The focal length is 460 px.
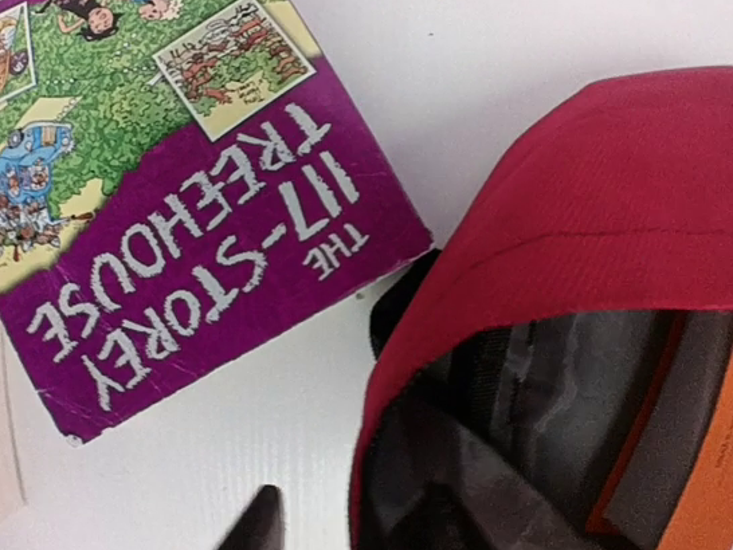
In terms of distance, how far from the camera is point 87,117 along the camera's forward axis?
119 mm

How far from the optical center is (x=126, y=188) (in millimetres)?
122

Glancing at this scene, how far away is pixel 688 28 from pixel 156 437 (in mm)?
303

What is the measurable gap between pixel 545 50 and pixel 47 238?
0.634ft

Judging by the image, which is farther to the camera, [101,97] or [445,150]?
[445,150]

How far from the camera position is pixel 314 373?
0.15 metres

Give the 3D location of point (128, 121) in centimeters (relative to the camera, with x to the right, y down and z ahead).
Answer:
(-7.3, -4.7, 12.2)

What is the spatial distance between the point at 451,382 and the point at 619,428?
0.07 m

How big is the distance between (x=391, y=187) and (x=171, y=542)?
160mm

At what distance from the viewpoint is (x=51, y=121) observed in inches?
4.57

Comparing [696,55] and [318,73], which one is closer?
[318,73]

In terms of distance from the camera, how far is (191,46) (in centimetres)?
12.5

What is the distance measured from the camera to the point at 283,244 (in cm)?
12.9

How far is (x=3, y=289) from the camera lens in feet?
0.36

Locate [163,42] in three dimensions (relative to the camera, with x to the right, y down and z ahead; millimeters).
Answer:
(-65, -75, 124)

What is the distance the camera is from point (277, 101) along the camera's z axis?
129 mm

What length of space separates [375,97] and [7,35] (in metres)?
0.14

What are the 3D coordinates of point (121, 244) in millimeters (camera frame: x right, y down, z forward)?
(-72, -9, 121)

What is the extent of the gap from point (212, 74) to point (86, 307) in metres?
0.08

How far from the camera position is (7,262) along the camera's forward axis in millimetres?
110
